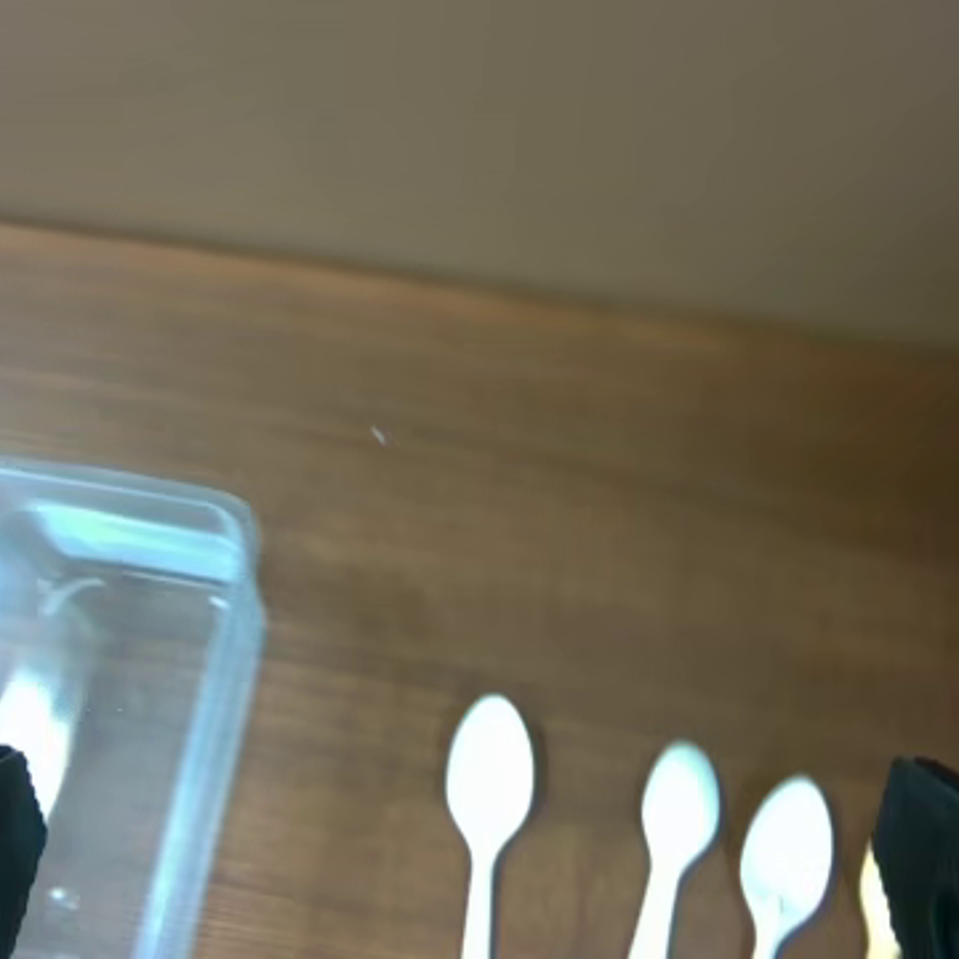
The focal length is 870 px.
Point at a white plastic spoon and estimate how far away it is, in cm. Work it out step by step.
Location: (787, 851)
Endpoints: (741, 867), (829, 867)
Size in pixels = 829 - 741 = 88 px
Real size ≈ 3.8 cm
Depth = focal length · real size / size in pixels = 870 · 3.8 / 88 = 37.6 cm
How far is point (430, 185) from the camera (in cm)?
44.0
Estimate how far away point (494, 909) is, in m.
0.369
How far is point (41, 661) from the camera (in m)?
0.405
